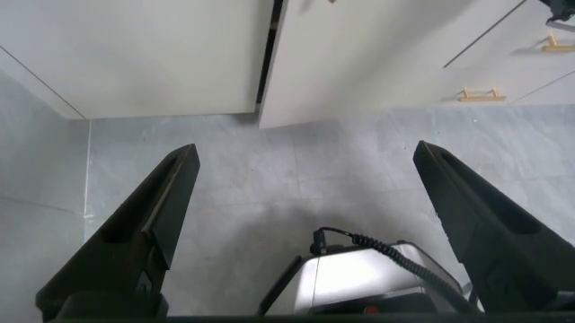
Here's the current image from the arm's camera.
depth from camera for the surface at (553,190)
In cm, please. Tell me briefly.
I'd estimate 100.8 cm.

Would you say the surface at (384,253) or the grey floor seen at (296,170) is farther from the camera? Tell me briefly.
The grey floor seen at (296,170), by depth.

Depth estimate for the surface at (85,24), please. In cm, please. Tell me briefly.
I'd estimate 39.5 cm.

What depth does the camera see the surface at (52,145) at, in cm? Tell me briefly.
59.0 cm from the camera.

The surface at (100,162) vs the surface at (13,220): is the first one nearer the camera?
no

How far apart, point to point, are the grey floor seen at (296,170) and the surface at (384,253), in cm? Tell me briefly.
Around 34.6 cm.

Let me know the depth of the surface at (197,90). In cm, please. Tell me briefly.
I'd say 60.4 cm.

